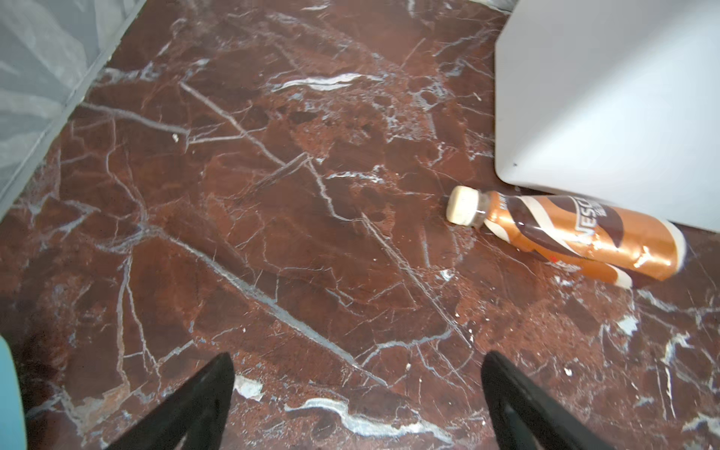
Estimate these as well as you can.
the spot at column 242, row 88 camera distance: 26.6 cm
the spot at column 288, row 197/the spot at column 312, row 54 farther from lens: the spot at column 312, row 54
the spot at column 425, row 273 camera depth: 22.6 cm
the spot at column 329, row 259 → the spot at column 288, row 197 length: 6.7 cm
